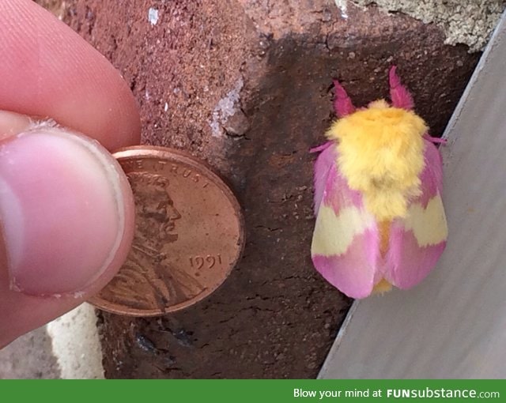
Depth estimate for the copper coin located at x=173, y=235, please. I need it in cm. About 12 cm.
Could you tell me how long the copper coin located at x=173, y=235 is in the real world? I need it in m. I'd say 0.02 m.
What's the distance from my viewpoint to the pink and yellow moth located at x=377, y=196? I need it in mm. Estimated at 114 mm.
